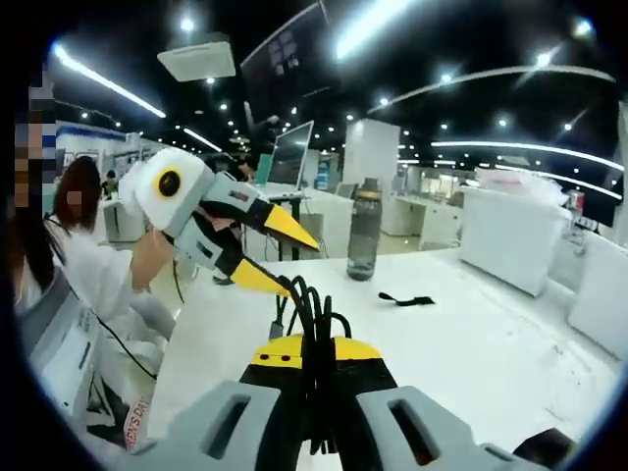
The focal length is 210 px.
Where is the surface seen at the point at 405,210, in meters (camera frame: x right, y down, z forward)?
(1.513, -0.491, 3.650)

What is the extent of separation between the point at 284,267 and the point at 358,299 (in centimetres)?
23.3

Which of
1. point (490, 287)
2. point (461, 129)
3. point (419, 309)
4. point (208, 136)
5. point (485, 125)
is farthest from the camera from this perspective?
point (208, 136)

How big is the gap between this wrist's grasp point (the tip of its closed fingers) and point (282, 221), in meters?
0.092

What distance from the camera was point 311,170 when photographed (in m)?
5.528

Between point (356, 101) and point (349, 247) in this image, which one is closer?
point (349, 247)

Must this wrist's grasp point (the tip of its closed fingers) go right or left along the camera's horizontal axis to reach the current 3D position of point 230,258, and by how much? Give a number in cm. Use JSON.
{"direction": "left", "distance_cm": 9.1}

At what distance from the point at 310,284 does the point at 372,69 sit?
11.861 ft

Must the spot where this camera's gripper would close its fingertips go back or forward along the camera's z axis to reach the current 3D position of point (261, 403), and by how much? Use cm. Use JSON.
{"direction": "back", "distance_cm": 8.1}

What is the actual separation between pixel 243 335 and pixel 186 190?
24.2 centimetres

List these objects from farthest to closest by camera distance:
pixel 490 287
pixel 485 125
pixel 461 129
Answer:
pixel 461 129, pixel 485 125, pixel 490 287

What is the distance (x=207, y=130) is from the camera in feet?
16.264

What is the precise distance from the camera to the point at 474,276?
538mm

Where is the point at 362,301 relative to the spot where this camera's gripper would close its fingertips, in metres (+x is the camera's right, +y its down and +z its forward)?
(0.068, 0.082, 0.289)

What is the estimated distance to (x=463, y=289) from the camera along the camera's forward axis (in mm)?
458

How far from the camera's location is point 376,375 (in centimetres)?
6.5

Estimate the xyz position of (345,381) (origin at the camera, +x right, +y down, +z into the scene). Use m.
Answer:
(0.008, 0.054, 0.063)

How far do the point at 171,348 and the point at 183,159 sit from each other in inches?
10.95

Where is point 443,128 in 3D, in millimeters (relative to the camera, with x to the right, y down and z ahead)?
(3010, -2770, 4120)

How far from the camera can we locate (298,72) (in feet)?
1.842

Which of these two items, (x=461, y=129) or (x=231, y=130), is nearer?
(x=461, y=129)

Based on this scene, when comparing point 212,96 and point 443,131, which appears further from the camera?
point 443,131

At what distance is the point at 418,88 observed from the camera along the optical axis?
2693mm

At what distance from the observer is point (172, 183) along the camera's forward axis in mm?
141

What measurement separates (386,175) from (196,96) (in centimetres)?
490.3

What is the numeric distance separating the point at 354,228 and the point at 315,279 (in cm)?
15.9

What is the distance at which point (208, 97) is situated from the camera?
10.290ft
